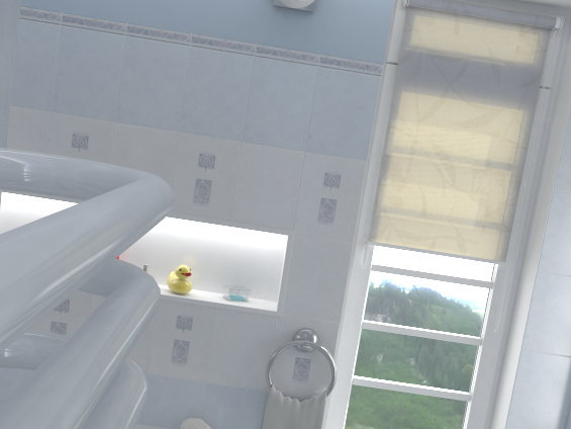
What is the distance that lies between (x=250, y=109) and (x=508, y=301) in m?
1.38

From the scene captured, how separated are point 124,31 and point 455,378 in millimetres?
2010

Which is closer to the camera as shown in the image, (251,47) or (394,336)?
(251,47)

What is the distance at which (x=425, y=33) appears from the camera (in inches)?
146

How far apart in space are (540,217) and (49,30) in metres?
2.11

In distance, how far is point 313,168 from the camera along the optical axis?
360 centimetres

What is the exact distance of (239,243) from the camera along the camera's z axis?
3817 millimetres

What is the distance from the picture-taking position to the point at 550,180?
3668 mm

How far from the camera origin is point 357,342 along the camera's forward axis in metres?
3.86

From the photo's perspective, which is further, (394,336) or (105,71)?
(394,336)

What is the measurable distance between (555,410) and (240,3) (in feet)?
6.88

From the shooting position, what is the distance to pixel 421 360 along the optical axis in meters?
3.89

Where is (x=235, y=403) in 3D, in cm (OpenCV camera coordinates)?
(-21, 78, 369)

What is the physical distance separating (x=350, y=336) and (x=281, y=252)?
0.47 meters

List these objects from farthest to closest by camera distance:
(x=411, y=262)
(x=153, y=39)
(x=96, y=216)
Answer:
(x=411, y=262) → (x=153, y=39) → (x=96, y=216)

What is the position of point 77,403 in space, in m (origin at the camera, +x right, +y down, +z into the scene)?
(-0.05, 0.04, 0.21)

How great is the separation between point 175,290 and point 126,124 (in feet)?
2.28

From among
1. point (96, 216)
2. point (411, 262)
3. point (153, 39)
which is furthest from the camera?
point (411, 262)

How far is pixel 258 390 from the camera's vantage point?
3687mm

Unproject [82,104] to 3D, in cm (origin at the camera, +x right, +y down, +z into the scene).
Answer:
(-80, -43, 357)

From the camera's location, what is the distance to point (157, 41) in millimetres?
3546

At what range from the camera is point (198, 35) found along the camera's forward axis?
11.6ft

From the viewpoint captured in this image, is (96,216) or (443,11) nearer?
(96,216)
